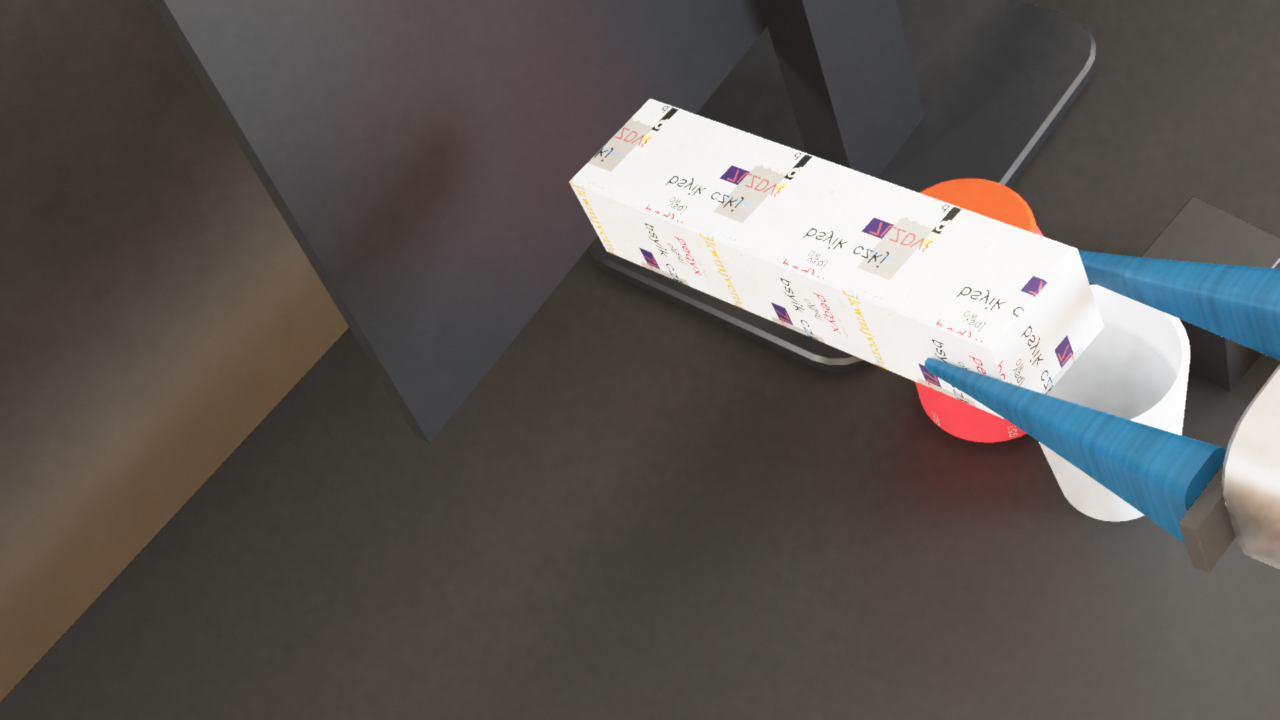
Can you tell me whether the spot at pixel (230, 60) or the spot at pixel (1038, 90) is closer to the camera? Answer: the spot at pixel (230, 60)
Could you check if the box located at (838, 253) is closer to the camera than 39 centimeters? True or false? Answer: false
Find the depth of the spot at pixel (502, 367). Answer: 111.0 centimeters
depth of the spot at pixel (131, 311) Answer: 111.6 centimeters
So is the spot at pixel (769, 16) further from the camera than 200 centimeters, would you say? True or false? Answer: false
